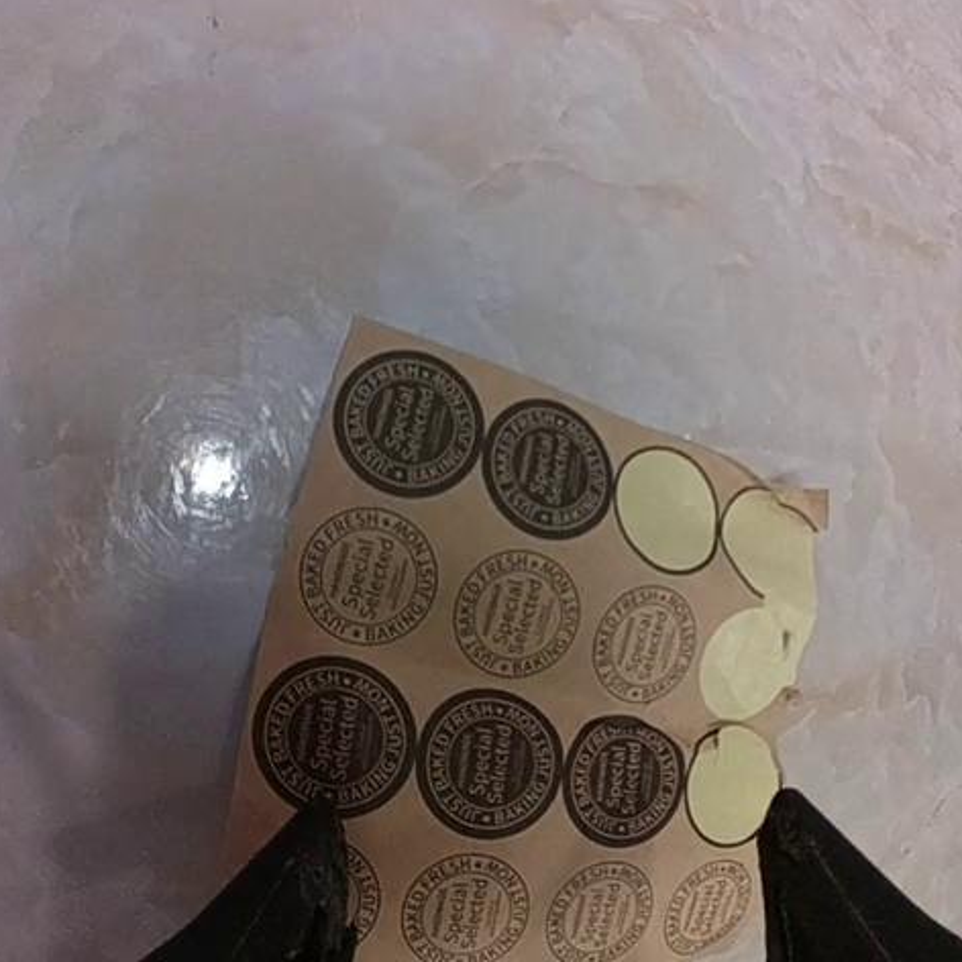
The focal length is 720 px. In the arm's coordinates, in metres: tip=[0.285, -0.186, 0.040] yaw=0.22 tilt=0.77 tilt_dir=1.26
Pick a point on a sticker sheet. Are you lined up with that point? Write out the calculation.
Sticker sheet: at (522, 677)
Going straight down, the gripper lands at: (481, 789)
Offset right in the picture ≈ 0.009 m
Offset up in the picture ≈ 0.019 m
Picture right, in the arm's axes = (cos(yaw), sin(yaw)) = (cos(0.22), sin(0.22)) = (0.976, 0.218)
Picture up, in the arm's axes = (-sin(yaw), cos(yaw)) = (-0.218, 0.976)
Move = offset right × picture right + offset up × picture up = 0.009 × (0.976, 0.218) + 0.019 × (-0.218, 0.976) = (0.005, 0.021) m
Goal = tip + move = (0.285, -0.186) + (0.005, 0.021) = (0.290, -0.165) m
Length of the move = √(0.005² + 0.021²) = 0.022 m
Lined up (within 0.02 m)? 0.022 ≥ 0.02, so no
